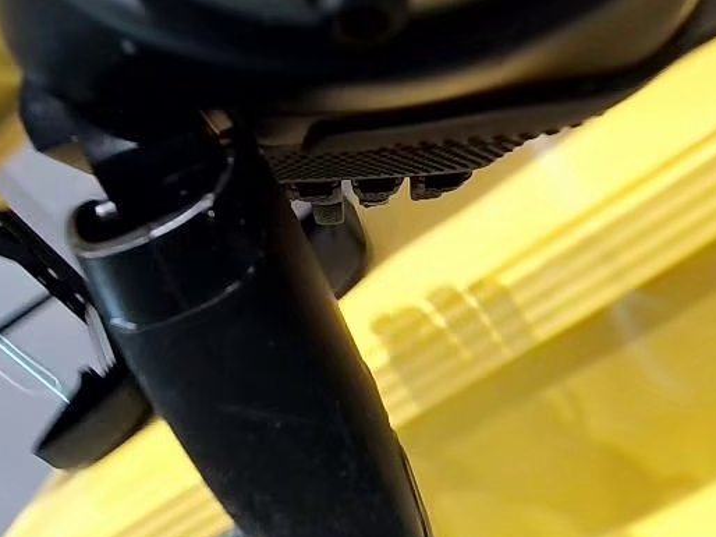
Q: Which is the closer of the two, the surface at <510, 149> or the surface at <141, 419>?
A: the surface at <510, 149>
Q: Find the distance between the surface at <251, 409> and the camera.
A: 6.1 centimetres
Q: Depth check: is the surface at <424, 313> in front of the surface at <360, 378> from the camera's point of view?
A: no
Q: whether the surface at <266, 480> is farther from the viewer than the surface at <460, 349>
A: no
